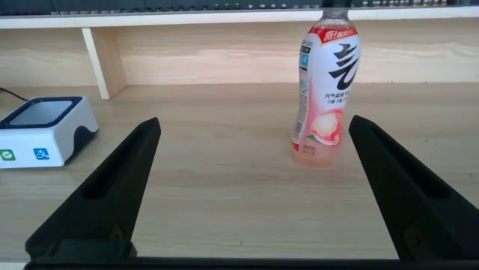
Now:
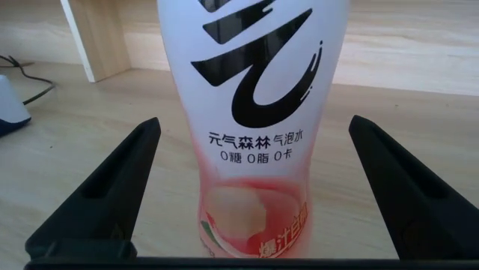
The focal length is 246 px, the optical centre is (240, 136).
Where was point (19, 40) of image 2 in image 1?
out of view
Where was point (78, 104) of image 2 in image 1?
[120, 115]
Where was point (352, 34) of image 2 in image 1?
hidden
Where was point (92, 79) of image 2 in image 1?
[106, 97]
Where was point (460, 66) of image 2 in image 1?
[358, 66]
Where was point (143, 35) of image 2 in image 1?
[142, 57]
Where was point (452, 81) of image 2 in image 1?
[355, 75]
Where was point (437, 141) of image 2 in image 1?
[360, 105]
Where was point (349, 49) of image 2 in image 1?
hidden
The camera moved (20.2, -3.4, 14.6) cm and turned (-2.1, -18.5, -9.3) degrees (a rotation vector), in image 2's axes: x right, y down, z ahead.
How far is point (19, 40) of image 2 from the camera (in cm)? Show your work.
Match in image 1: out of view, so can't triangulate
Depth by eye ≈ 67.2 cm
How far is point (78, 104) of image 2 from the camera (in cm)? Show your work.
Match in image 1: (120, 115)
Lens distortion: small
Corrected for the turn = (120, 115) rotated by (2.1, 18.5, 9.3) degrees = (212, 97)
Disparity in x = 212 - 78 = 134 px
Pixels from centre = 212 - 240 = -28 px
Depth = (focal length × move right - pixels from centre × move ahead) / disparity = (246 × 20.2 - (-28) × 14.6) / 134 = (4969.2 - (-408.8)) / 134 = 5378 / 134 = 40.1 cm
